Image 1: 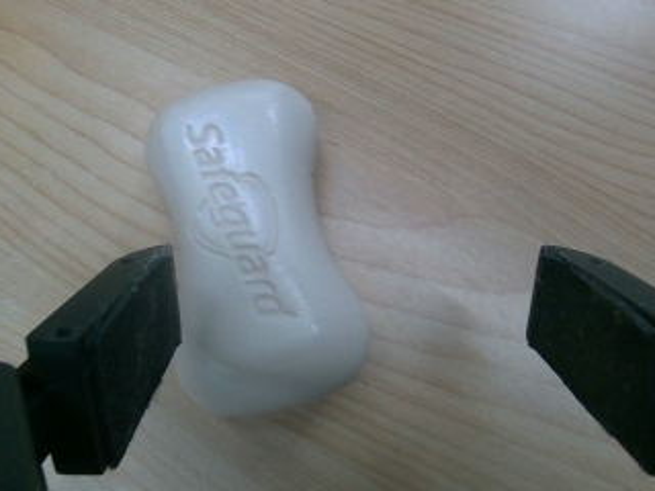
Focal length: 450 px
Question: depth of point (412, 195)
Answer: Maybe 14.2 cm.

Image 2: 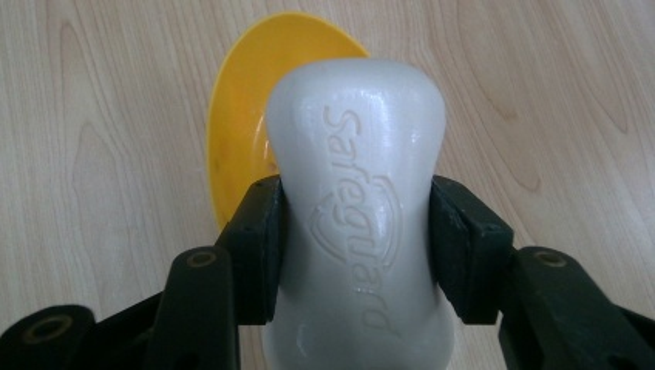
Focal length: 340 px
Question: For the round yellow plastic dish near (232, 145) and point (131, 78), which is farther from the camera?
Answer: Probably point (131, 78).

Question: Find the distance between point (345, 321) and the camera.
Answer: Around 6.7 cm.

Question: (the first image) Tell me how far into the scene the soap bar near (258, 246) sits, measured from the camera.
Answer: 11.0 cm from the camera.

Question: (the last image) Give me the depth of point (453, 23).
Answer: 19.6 cm or so.

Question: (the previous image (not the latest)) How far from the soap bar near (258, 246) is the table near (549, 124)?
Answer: It's about 10.4 cm.

